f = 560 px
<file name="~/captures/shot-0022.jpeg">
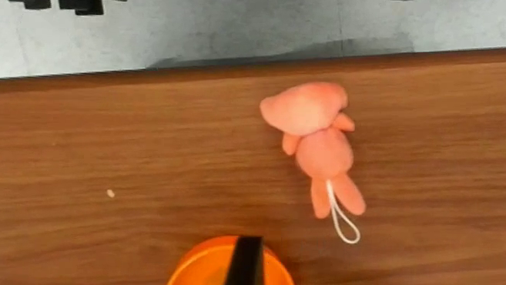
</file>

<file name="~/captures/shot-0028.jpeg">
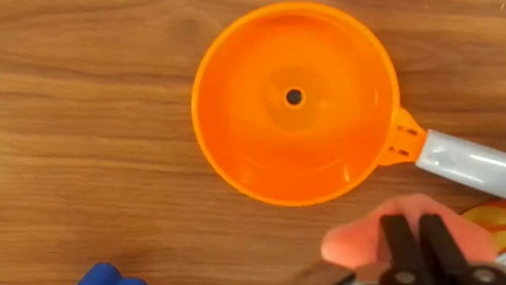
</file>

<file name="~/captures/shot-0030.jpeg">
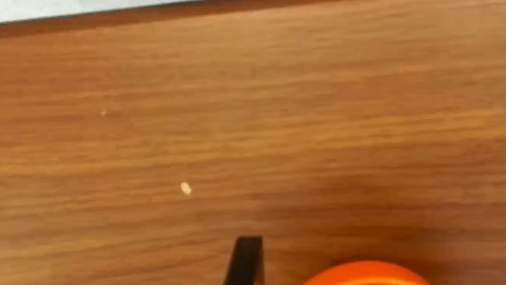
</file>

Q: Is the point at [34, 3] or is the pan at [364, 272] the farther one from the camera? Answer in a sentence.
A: In this photo, of the point at [34, 3] and the pan at [364, 272], the more distant one is the point at [34, 3].
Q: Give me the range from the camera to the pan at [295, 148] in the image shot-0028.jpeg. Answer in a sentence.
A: The distance from the camera to the pan at [295, 148] in the image shot-0028.jpeg is 26.8 centimeters.
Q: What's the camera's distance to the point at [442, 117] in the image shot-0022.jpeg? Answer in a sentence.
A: Measured from the camera, the point at [442, 117] in the image shot-0022.jpeg is 36.8 centimeters away.
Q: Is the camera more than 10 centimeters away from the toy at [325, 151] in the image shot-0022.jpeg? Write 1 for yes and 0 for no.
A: 1
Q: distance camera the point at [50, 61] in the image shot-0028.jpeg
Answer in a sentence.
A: As far as I can tell, the point at [50, 61] in the image shot-0028.jpeg is 29.1 centimeters from the camera.
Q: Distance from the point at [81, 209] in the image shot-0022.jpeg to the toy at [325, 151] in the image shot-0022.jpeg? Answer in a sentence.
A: The distance separating the toy at [325, 151] in the image shot-0022.jpeg and the point at [81, 209] in the image shot-0022.jpeg is roughly 17.7 centimeters.
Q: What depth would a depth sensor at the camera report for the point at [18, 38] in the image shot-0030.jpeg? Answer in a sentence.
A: The z-distance from the camera to the point at [18, 38] in the image shot-0030.jpeg is 26.2 centimeters.
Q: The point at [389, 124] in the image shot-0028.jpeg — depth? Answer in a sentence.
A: The z-distance from the camera to the point at [389, 124] in the image shot-0028.jpeg is 23.7 centimeters.
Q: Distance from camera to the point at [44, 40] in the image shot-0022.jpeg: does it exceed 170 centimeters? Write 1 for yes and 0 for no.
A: 0
